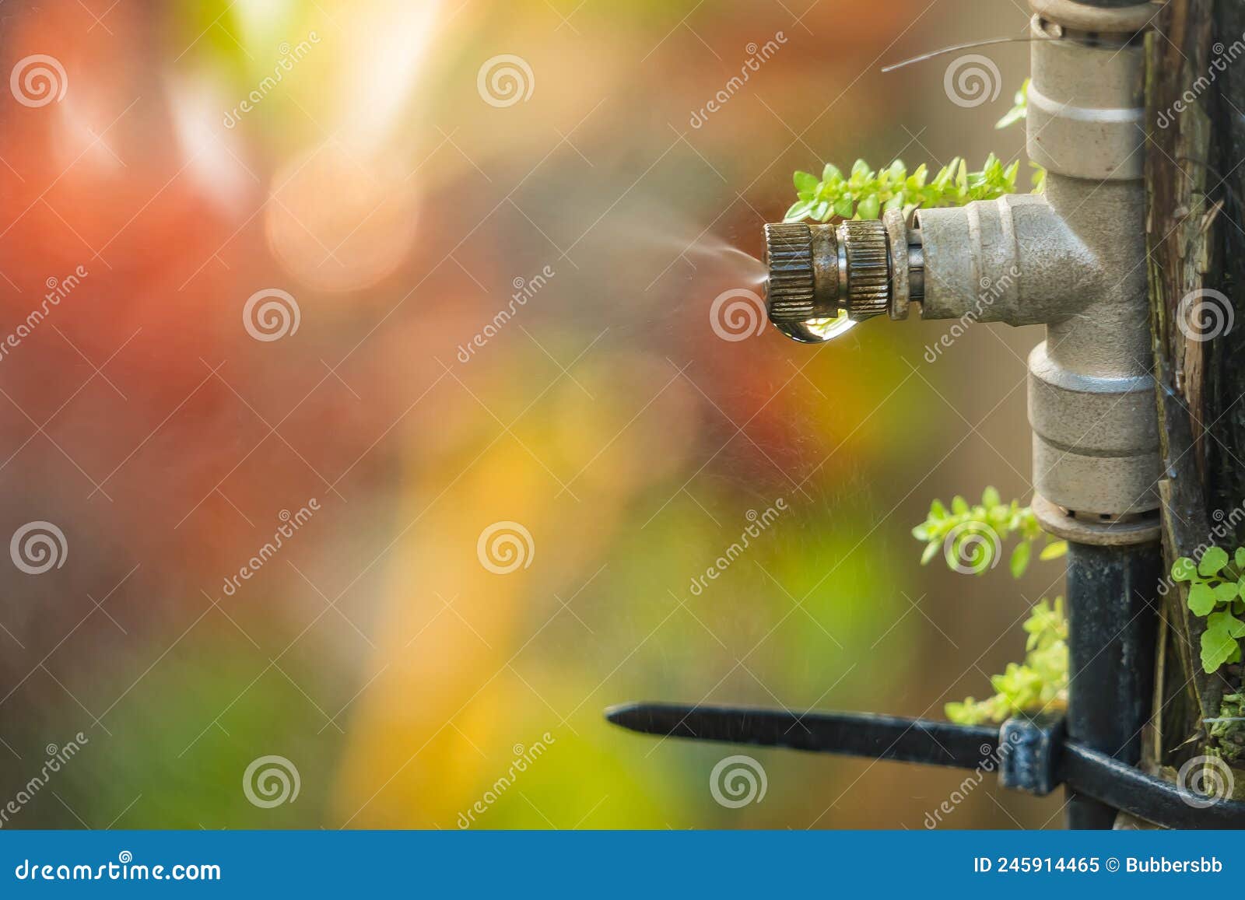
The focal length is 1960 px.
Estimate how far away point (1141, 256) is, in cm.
20.6
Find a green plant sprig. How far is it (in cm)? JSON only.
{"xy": [896, 188], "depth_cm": 22.4}
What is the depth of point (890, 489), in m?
0.279
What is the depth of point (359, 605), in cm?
28.0
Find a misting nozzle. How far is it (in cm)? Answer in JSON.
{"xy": [839, 271], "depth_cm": 20.5}
